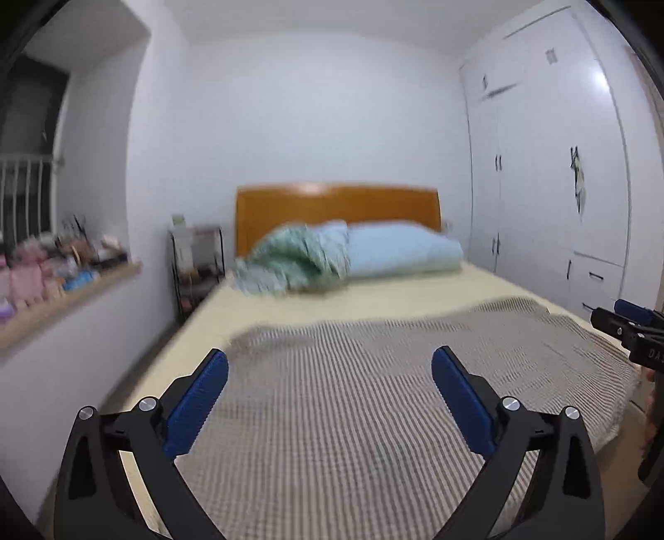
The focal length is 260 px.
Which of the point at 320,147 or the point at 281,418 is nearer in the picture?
the point at 281,418

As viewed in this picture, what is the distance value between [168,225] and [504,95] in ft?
9.72

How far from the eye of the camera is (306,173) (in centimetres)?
194.6

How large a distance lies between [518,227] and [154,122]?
2.86m

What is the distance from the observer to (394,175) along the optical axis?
2043 millimetres

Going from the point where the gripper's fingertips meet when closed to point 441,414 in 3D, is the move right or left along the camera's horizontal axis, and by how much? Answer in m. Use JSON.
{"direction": "right", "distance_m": 0.236}

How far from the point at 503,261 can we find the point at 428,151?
1186 mm

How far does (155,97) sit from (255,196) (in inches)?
46.88

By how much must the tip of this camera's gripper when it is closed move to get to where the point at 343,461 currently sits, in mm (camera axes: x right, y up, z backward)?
(25, -271, -219)

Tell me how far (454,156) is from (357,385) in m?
2.36

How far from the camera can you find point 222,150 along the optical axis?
1.79 meters

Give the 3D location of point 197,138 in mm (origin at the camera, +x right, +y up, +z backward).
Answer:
(-1102, 1179, -1714)

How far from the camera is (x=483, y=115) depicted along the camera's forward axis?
1696 mm

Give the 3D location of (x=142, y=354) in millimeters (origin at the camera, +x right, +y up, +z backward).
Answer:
(-1182, -477, -1255)

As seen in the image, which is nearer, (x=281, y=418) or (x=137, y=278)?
(x=281, y=418)

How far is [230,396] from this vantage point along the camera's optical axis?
1.645 ft

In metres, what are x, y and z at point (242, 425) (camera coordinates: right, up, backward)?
(-0.170, -0.287, -0.424)

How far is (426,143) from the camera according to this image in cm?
199.5

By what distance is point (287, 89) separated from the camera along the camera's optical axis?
1.73 m

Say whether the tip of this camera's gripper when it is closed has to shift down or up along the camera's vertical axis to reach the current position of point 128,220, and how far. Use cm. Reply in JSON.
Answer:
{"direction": "up", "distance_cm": 38.3}

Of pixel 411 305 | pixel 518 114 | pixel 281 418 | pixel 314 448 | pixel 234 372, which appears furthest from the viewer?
pixel 518 114

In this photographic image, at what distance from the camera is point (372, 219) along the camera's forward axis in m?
2.03

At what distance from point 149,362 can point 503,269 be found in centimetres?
278.7

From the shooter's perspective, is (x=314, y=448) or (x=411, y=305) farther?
(x=411, y=305)

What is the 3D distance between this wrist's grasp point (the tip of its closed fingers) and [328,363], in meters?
0.56

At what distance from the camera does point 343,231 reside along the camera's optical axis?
1440mm

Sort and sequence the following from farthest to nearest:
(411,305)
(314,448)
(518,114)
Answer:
(518,114) → (411,305) → (314,448)
